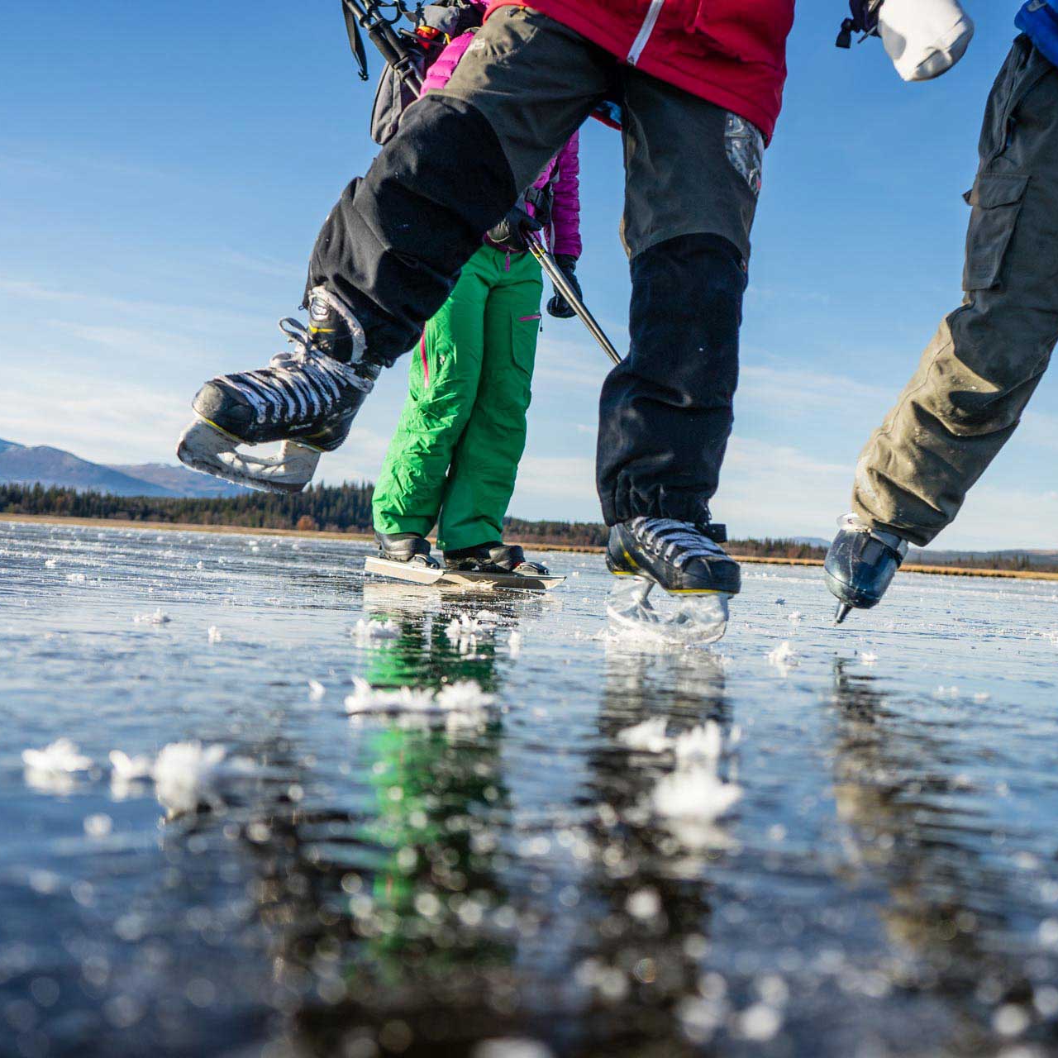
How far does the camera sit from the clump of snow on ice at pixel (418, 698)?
1378 millimetres.
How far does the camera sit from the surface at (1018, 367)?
2338 millimetres.
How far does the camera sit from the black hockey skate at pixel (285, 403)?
1985 millimetres.
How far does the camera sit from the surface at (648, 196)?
2117 millimetres.
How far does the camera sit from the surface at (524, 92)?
2038 millimetres.
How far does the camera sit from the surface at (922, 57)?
1995 millimetres.
